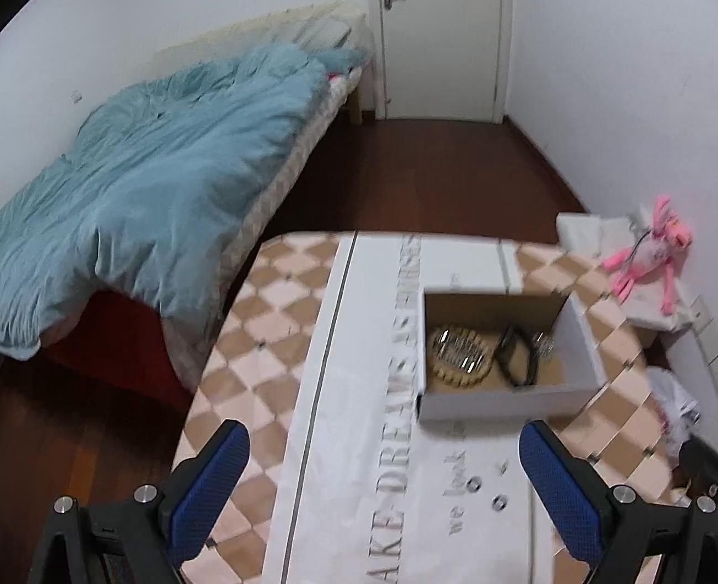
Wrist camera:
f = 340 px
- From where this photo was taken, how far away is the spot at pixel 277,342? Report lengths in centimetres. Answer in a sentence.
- Along the camera's viewing axis, the spot at pixel 277,342 is 40.6cm out.
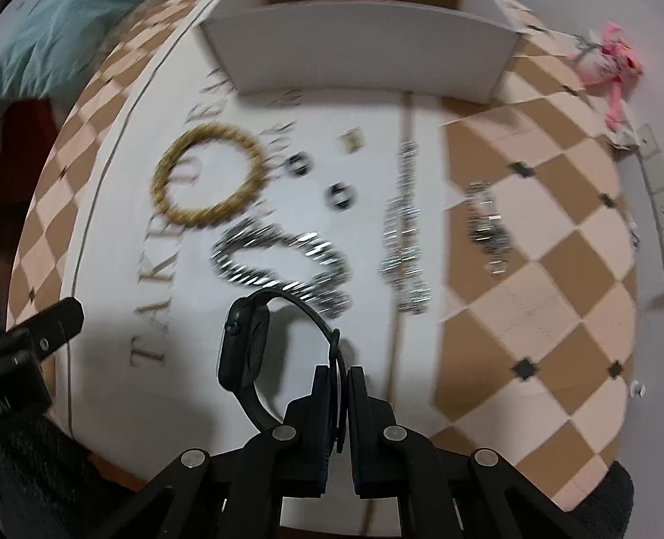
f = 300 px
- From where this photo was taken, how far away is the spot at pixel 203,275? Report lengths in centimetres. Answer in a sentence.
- Along the camera's viewing axis, the spot at pixel 203,275 is 12.4cm out.
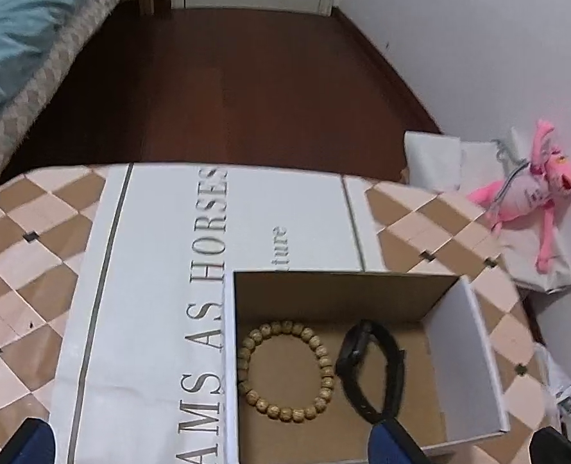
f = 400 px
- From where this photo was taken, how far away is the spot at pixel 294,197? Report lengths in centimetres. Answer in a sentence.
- Along the camera's viewing axis, the spot at pixel 294,197 is 40.0cm out.
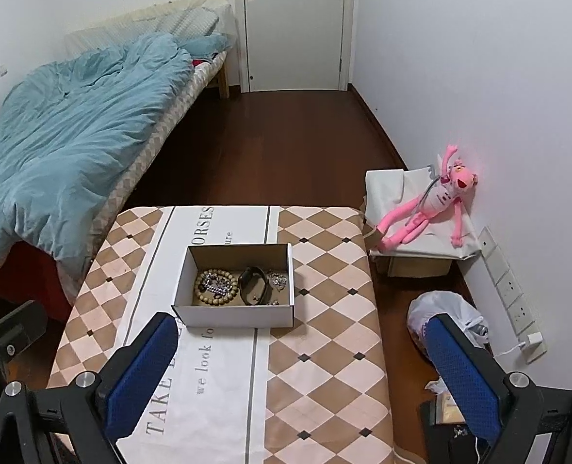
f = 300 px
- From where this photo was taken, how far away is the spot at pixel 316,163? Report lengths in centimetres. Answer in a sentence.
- Along the camera's viewing axis, the spot at pixel 316,163 is 159.2cm out.
